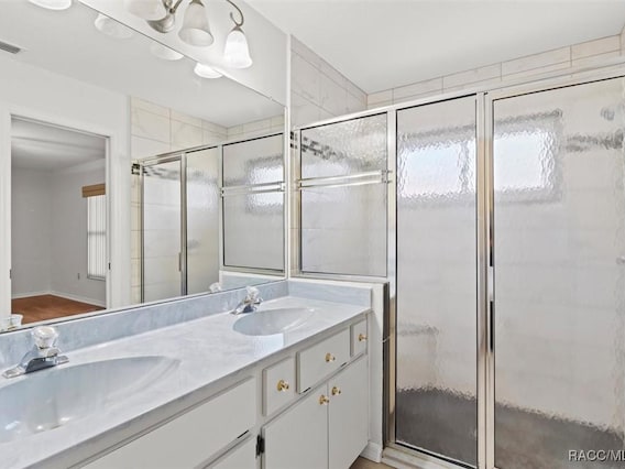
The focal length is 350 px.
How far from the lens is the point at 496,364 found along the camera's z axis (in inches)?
65.5

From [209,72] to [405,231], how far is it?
4.07ft

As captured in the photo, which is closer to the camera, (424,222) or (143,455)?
(143,455)

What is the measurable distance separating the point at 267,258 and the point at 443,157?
1.08 meters

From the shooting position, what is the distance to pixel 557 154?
60.2 inches

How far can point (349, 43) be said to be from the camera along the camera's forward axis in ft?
7.36

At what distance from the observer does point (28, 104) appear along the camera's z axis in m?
1.02

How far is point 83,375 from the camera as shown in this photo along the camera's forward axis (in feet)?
3.14

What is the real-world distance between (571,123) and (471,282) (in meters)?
0.78

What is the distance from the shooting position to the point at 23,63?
3.32 feet

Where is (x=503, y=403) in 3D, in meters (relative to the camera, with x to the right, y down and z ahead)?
(0.87, 0.77, 1.65)

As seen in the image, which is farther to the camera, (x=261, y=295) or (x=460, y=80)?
(x=460, y=80)

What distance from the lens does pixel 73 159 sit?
113 centimetres

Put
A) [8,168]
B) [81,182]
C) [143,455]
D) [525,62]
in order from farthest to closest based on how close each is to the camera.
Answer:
[525,62]
[81,182]
[8,168]
[143,455]

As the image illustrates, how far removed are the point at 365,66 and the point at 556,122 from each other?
1418 mm

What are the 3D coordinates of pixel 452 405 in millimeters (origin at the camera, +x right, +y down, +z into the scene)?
(685, 839, 1761)

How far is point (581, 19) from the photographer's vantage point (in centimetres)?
206

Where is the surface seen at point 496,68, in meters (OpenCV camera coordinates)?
(1.32, -1.19, 2.59)

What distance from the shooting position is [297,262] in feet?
7.20

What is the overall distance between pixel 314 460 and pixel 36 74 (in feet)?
5.26

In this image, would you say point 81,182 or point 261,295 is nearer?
point 81,182

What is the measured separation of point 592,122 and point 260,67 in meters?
1.57

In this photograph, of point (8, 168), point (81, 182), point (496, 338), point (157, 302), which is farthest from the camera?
point (496, 338)
